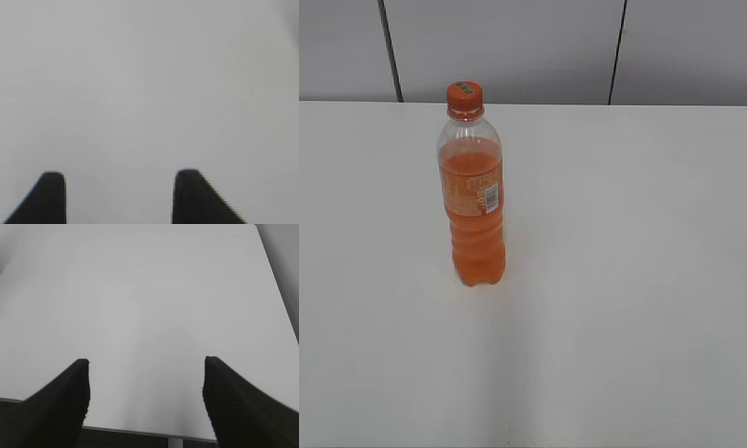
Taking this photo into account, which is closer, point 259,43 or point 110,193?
point 110,193

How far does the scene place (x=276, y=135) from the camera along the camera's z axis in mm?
450

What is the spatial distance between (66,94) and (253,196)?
0.21 m

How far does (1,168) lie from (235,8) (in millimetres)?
334

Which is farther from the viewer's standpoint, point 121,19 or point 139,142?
point 121,19

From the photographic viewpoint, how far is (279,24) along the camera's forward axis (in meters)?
0.55

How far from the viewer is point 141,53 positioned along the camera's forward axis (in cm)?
52.5

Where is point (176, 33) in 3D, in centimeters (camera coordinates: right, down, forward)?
(3.2, -9.1, 54.6)

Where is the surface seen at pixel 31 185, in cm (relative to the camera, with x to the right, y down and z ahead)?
(-10.3, 6.4, 41.3)

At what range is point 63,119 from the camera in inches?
18.21

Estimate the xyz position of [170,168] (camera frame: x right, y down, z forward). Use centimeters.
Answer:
(1.8, 5.0, 42.6)

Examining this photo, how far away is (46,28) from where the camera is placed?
1.823ft

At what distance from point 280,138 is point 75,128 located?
19.1 cm

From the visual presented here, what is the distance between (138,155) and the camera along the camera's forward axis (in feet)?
1.43

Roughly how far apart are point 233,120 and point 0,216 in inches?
9.01

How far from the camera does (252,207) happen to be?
1.321 feet

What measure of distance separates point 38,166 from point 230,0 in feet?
1.04

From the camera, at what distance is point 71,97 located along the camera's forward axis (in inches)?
18.91

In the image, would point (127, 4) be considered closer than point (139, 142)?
No

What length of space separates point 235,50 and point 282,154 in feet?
0.46

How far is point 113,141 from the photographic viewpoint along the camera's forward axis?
444 mm
